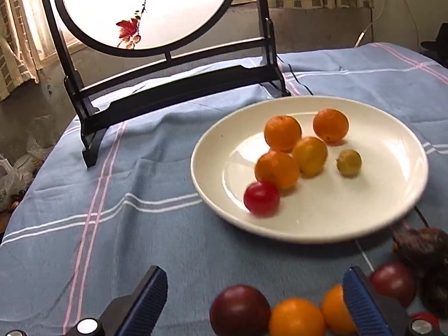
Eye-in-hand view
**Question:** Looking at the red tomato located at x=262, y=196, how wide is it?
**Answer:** 0.03 m

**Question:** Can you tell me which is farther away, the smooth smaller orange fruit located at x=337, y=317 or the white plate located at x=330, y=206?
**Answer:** the white plate

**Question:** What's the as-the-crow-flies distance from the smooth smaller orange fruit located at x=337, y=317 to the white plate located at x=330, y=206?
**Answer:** 0.12 m

